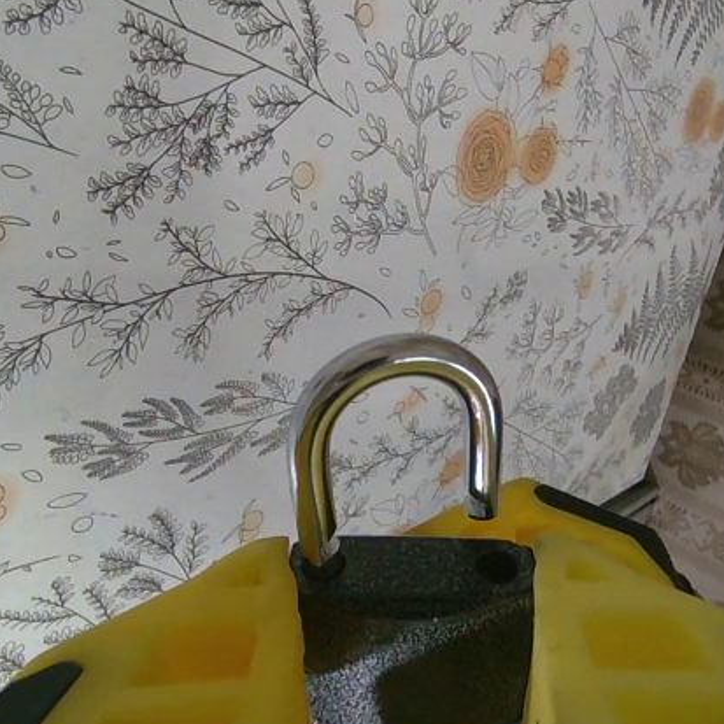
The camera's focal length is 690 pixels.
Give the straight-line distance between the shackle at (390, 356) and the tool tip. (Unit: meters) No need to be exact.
Distance is 0.04 m.
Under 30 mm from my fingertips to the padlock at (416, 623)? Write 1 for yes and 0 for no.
1
